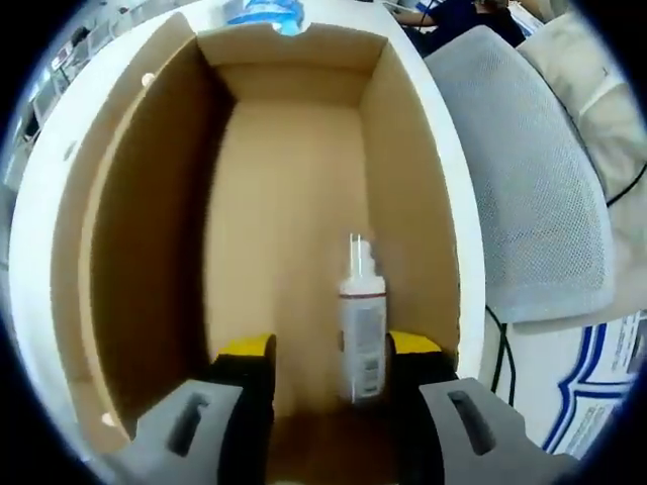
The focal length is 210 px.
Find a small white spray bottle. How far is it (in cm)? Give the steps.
Pixel: (362, 332)
Opposite edges: (339, 319), (386, 318)
Span in pixels = sqrt((386 - 339)^2 + (319 - 318)^2) = 47 px
Actual span ≈ 2.9 cm
Depth = focal length * actual span / span in pixels = 210 * 2.9 / 47 = 13.0 cm
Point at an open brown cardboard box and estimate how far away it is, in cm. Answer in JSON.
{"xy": [152, 202], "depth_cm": 9.1}
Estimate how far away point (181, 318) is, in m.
0.115
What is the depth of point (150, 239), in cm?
9.1
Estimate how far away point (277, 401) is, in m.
0.123
